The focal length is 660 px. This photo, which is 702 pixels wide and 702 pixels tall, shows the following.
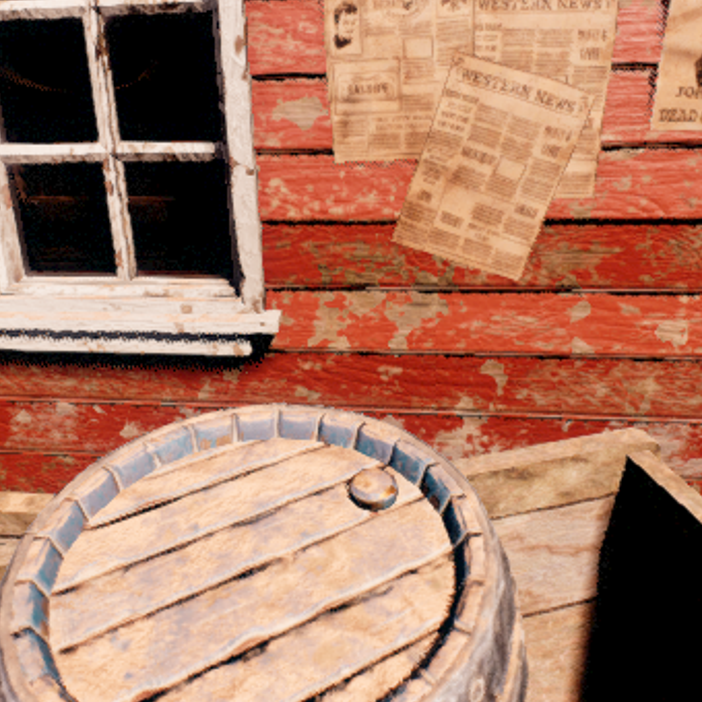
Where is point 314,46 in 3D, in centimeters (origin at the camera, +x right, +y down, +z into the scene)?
(-10, -84, 169)

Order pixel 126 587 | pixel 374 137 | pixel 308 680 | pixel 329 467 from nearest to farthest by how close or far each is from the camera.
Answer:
pixel 308 680
pixel 126 587
pixel 329 467
pixel 374 137

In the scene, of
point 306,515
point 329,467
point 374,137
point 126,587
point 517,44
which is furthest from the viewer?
point 374,137

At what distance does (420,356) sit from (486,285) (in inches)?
12.3

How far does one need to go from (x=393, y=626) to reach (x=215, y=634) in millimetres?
197

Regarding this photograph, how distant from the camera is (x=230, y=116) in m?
1.76

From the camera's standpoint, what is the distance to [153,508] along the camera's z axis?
0.97m

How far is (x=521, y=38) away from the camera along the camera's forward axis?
64.3 inches

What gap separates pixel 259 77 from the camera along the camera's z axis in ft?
5.73

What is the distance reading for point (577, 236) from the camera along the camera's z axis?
1.90 m

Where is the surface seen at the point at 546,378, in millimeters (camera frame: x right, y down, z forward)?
(599, 66, 2115)

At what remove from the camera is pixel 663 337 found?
2011 mm

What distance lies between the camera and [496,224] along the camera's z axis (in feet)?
6.15

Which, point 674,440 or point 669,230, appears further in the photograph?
point 674,440

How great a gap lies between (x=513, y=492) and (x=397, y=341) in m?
0.63

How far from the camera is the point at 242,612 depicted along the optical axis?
0.82 m

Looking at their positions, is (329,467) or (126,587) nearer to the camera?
(126,587)

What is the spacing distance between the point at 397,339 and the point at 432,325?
0.39 feet

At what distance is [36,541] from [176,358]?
4.43 ft

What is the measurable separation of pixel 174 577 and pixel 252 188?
4.06 feet

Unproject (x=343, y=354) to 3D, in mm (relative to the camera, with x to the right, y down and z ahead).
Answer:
(-27, -7, 2140)

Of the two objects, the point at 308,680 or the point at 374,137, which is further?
the point at 374,137

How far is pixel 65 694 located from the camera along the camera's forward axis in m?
0.70
